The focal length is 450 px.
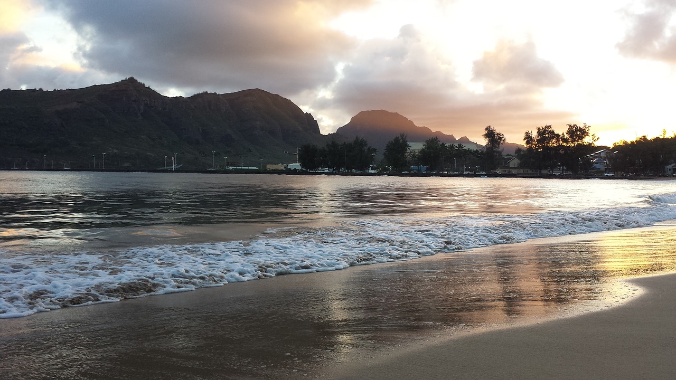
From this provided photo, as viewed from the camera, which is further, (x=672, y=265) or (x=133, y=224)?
(x=133, y=224)

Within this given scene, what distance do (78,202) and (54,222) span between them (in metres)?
11.6

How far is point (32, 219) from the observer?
1706 centimetres

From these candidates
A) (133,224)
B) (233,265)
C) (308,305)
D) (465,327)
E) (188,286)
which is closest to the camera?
(465,327)

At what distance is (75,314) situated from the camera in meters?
5.70

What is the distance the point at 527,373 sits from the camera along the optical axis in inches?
149

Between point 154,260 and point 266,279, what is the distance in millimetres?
2625

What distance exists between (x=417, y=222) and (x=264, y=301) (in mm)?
10987

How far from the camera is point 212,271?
8148mm

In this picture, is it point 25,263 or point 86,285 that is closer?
point 86,285

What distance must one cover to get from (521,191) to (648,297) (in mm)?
43955

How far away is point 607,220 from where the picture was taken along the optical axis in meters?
18.1

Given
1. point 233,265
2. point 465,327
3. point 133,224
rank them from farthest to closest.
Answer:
point 133,224 → point 233,265 → point 465,327

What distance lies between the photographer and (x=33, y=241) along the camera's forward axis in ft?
37.7

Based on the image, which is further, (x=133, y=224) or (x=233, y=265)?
(x=133, y=224)

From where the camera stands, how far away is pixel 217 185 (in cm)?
5891

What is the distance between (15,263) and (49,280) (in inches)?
83.2

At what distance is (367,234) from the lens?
1320 cm

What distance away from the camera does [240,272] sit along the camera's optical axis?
27.1 feet

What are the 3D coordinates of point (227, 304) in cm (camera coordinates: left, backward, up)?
(149, -616, -155)

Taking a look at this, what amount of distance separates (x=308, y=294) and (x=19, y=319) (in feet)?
11.8

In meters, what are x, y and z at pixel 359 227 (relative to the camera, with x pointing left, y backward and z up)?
(-0.72, -14.90, -1.24)

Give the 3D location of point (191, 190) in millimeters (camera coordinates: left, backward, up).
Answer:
(13738, -42719, -75)
